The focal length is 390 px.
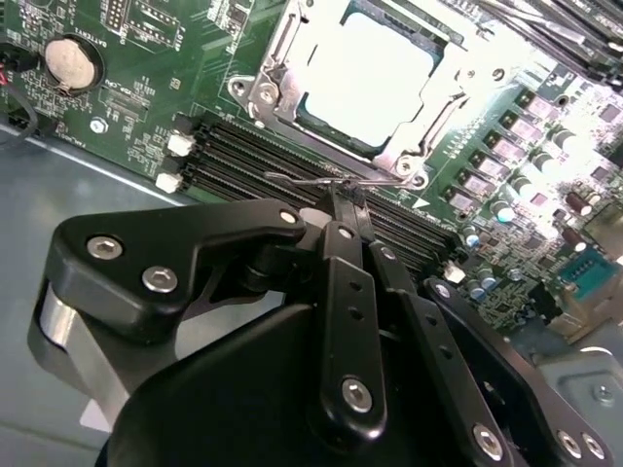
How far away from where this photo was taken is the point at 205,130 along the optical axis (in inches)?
6.51

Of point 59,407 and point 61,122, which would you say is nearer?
point 59,407

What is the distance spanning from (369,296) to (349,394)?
3.2cm

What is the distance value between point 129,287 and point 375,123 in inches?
5.01

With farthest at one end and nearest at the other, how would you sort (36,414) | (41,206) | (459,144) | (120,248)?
(459,144) → (41,206) → (36,414) → (120,248)

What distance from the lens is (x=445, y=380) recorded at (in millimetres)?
74

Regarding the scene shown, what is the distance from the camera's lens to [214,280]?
0.329ft

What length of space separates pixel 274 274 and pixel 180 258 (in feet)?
0.12

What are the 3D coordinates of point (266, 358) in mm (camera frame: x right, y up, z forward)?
(-8, -24, 72)

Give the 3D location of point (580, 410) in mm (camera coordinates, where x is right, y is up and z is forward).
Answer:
(117, -77, 165)

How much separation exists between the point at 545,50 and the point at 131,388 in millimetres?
181

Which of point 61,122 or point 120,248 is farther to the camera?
point 61,122

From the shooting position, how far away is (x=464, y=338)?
4.12 inches

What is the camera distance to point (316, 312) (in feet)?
0.28

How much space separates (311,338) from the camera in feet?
0.26

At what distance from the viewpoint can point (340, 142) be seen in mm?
177

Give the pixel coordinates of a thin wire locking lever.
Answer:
(320,181)

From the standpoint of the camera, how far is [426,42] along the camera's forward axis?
5.86 inches
